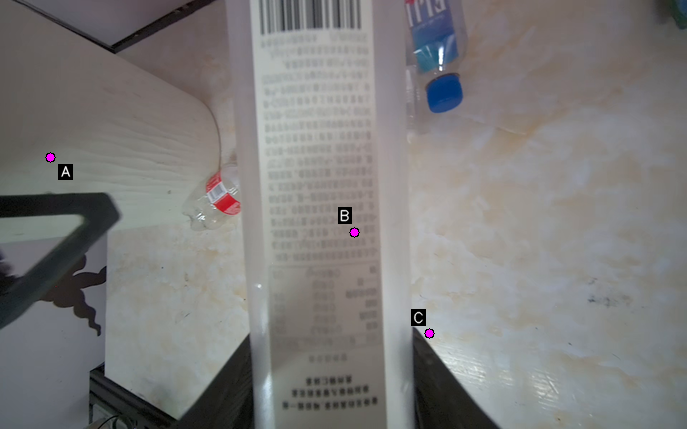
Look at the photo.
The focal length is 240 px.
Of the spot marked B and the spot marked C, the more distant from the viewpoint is the spot marked C.
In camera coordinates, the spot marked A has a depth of 8.9 in.
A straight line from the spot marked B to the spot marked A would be 12.6 in long.
